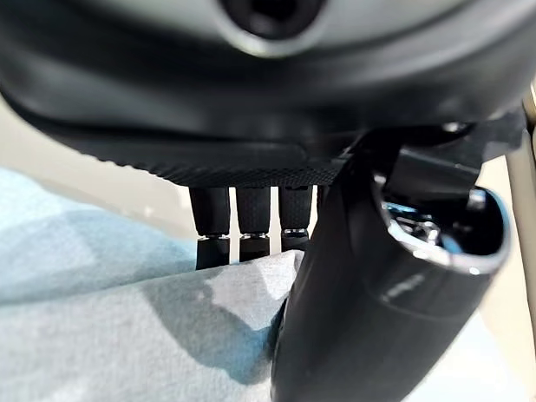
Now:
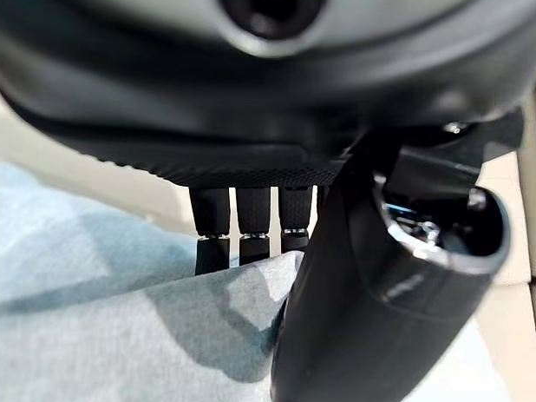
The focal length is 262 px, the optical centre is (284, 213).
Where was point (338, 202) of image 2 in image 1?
on the gripper
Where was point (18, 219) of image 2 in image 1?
out of view
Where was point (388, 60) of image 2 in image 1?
moved
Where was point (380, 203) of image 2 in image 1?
on the gripper
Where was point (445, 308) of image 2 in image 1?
on the gripper
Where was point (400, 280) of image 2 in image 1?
on the gripper
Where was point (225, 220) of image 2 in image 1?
on the gripper
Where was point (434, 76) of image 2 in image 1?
on the gripper
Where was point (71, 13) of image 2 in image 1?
on the gripper
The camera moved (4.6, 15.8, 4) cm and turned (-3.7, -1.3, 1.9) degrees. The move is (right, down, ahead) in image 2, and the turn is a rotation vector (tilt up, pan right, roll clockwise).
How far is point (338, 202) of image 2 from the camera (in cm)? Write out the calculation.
Same point in image 1: it moves with the camera, so can't triangulate
Estimated depth ≈ 7.0 cm
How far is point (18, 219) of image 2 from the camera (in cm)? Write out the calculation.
Same point in image 1: out of view, so can't triangulate
Estimated depth ≈ 12.0 cm
